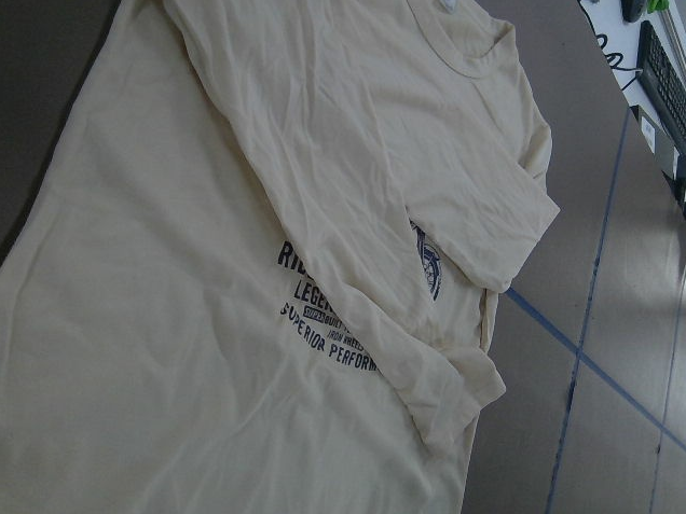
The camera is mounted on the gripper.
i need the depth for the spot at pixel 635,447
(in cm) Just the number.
78.7
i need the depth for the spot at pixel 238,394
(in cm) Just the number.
29.6
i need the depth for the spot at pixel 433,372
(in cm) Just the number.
39.9
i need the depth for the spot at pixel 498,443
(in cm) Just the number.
50.6
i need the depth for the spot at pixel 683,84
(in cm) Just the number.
130.5
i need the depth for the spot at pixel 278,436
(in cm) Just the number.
31.6
